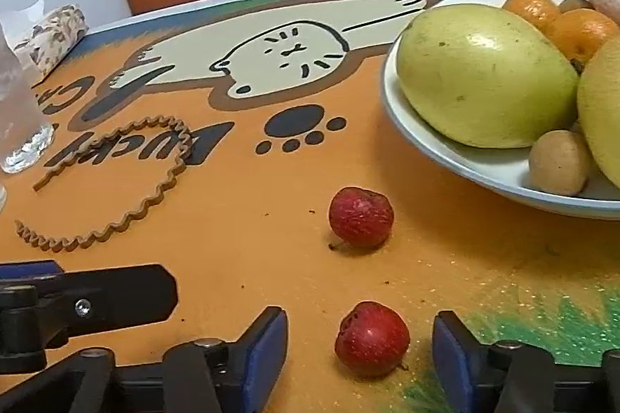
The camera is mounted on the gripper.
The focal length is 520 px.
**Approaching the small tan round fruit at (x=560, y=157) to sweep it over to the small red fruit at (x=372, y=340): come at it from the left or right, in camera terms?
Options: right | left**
right

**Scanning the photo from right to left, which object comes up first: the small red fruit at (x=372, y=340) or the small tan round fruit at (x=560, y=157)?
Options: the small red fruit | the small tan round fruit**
the small tan round fruit

